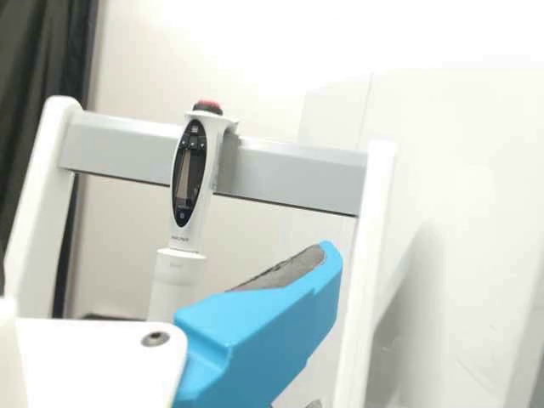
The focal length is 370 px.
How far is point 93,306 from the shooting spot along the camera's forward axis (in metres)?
1.18

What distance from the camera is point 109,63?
3.739ft

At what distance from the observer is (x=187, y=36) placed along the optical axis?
3.593ft

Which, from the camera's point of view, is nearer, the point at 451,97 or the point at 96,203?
the point at 451,97

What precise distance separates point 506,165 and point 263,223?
0.82 metres

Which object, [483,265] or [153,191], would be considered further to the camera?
[153,191]

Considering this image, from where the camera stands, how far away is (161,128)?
30.8 cm

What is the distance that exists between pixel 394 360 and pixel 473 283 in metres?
0.11

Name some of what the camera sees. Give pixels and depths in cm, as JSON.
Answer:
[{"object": "pipette", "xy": [189, 182], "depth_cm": 27.2}]

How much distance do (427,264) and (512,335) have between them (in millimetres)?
82

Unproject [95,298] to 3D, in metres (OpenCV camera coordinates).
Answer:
(-0.564, 0.298, 1.173)

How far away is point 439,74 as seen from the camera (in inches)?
12.72

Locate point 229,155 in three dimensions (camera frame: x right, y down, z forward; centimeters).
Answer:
(-3.7, -3.9, 29.5)

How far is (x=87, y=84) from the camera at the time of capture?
1.15 metres

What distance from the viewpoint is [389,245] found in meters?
0.36

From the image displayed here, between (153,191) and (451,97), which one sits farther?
(153,191)

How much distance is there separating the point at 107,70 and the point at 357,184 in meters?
1.11

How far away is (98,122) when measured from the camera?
31.4 cm
